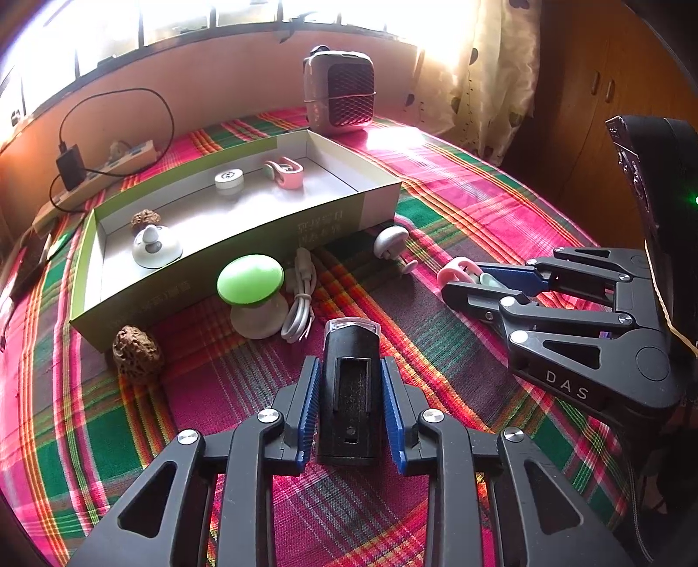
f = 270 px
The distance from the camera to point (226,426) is 0.11 m.
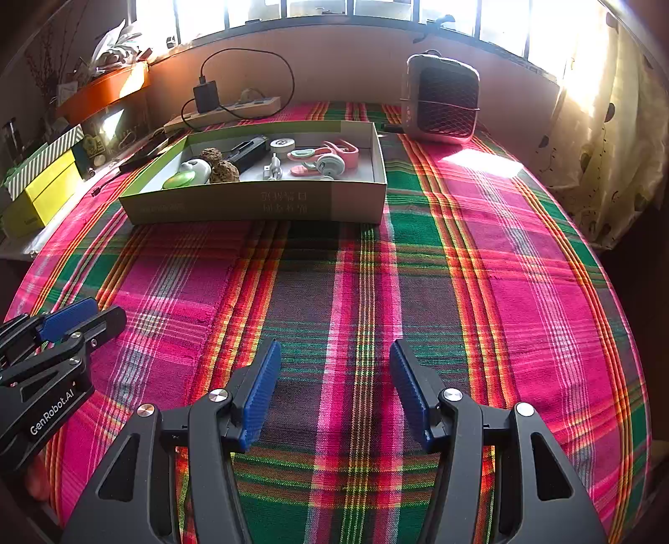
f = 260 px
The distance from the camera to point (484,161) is 0.29 m.
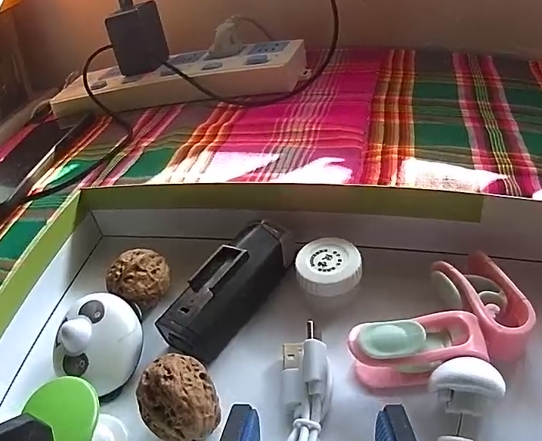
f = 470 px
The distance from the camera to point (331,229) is 0.21 m.
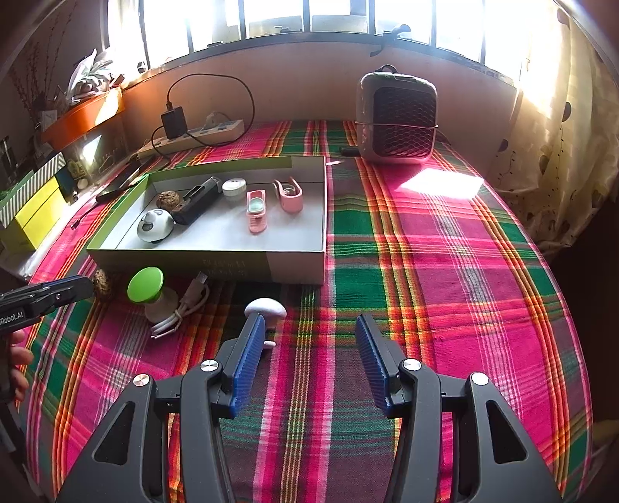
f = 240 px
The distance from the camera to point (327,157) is 0.33 m.
